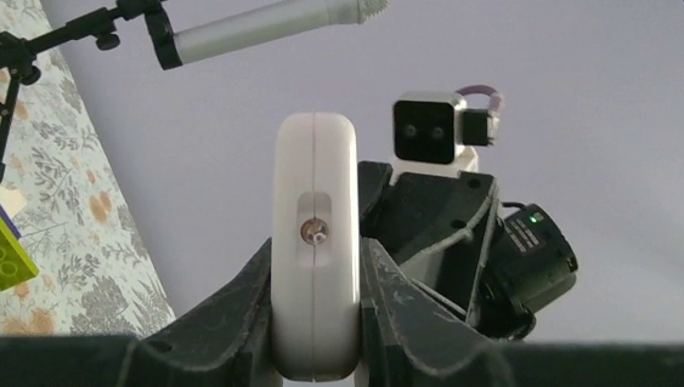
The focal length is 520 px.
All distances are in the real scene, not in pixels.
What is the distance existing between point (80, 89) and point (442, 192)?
28.15 inches

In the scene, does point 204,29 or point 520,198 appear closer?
point 204,29

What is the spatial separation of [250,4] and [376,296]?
0.802 meters

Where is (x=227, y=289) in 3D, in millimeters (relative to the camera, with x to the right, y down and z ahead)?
(-23, 19, 104)

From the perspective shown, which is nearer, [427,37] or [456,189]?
[456,189]

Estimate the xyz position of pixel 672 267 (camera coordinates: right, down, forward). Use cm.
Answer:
(53.9, 12.1, 85.6)

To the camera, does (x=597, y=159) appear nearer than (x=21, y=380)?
No

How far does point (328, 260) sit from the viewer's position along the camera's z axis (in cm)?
9.9

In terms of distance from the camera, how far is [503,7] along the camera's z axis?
0.836 meters

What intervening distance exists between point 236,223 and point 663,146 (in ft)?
2.302

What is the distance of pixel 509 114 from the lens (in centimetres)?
84.1

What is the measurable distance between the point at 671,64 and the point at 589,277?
37.0 centimetres

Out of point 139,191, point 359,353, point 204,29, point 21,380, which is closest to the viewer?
point 21,380

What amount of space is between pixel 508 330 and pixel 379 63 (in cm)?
55.5

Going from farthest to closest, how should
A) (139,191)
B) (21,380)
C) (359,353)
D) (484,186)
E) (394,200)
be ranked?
(139,191)
(394,200)
(484,186)
(359,353)
(21,380)

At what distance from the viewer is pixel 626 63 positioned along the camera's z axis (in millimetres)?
844

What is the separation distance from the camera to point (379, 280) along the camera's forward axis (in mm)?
112

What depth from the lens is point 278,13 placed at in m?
0.500

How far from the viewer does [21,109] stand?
582 mm

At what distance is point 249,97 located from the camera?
82.5cm

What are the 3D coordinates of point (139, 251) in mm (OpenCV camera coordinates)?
(-295, 84, 753)

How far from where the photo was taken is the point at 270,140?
828 millimetres

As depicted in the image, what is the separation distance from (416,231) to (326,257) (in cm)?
19.2
